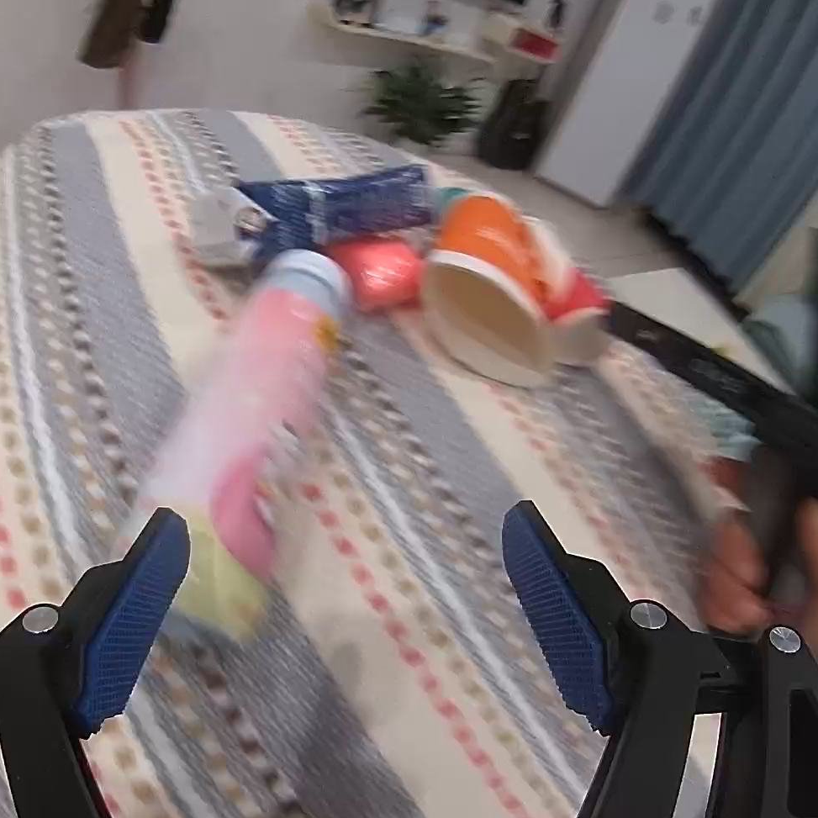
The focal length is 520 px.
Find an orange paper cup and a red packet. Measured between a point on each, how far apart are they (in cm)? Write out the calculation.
Orange paper cup: at (487, 295), depth: about 24.4 cm
Red packet: at (382, 274), depth: about 27.0 cm
Offset in the image plane: about 5.2 cm
Depth offset = 27.0 - 24.4 = 2.6 cm
Distance = sqrt(offset in the image plane^2 + depth offset^2) = sqrt(5.2^2 + 2.6^2) = 5.8 cm
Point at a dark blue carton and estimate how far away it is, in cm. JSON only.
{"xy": [340, 207], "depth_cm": 24.5}
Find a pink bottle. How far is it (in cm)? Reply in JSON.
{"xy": [255, 404], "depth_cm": 17.0}
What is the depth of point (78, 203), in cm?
27.0
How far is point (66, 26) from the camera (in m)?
1.102
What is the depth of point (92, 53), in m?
1.011
